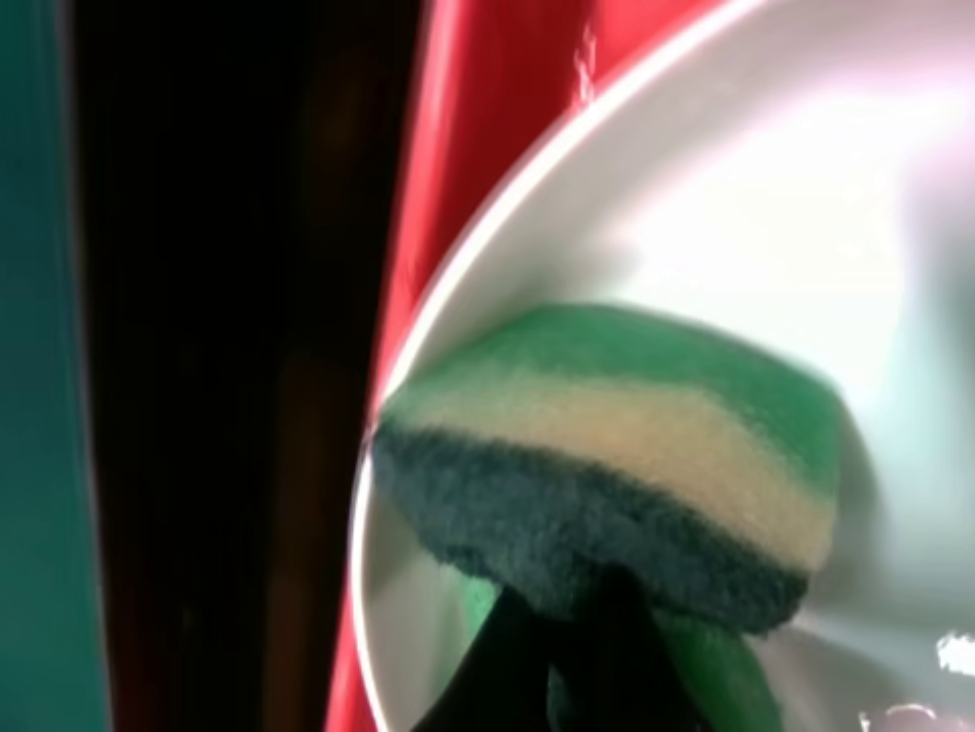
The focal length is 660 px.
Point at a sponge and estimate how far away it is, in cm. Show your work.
Position in the image: (606, 440)
Endpoints: (372, 448), (836, 479)
Apparent span = √((836 - 372)² + (479 - 448)²) = 465 px
True span ≈ 6.0 cm
Distance from the camera = focal length × true span / apparent span = 660 × 6.0 / 465 = 8.5 cm
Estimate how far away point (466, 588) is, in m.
0.097
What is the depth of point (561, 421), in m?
0.081
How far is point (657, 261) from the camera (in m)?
0.079
